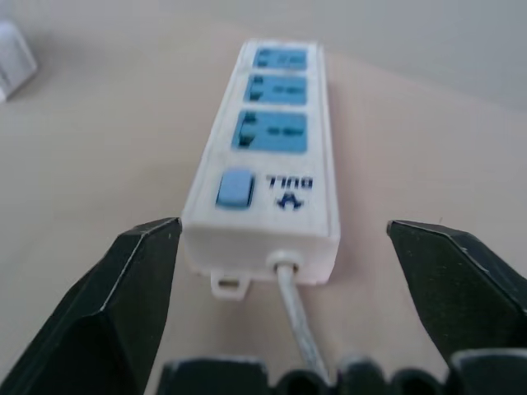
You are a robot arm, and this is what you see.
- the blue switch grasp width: 13 mm.
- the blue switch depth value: 128 mm.
